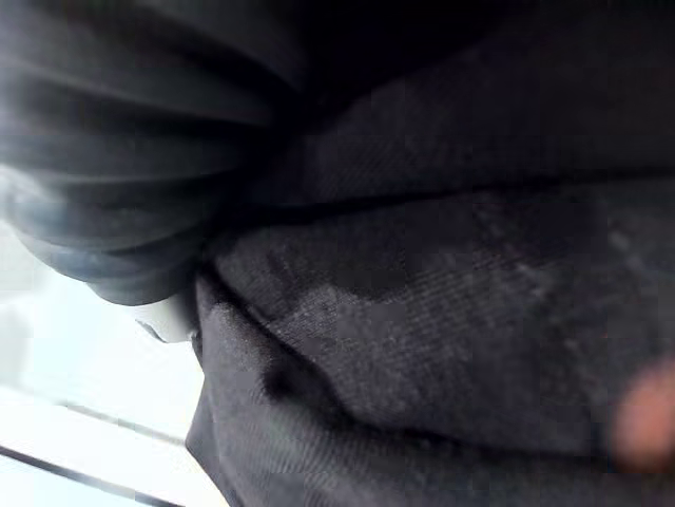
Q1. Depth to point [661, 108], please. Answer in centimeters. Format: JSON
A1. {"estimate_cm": 3.6}

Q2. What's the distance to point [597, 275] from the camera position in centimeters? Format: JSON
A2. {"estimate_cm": 3.9}

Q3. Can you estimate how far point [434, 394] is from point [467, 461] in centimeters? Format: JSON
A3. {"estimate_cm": 0.9}

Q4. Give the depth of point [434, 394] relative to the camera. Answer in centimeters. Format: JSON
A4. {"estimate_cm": 4.8}

